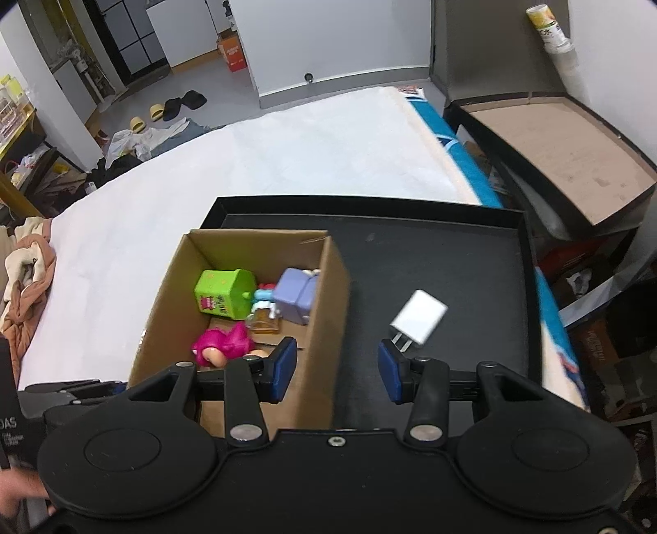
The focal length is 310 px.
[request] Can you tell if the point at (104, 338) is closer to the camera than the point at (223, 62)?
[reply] yep
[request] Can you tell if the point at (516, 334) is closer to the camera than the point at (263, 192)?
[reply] yep
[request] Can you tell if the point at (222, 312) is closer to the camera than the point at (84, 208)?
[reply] yep
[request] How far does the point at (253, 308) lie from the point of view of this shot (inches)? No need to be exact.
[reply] 12 inches
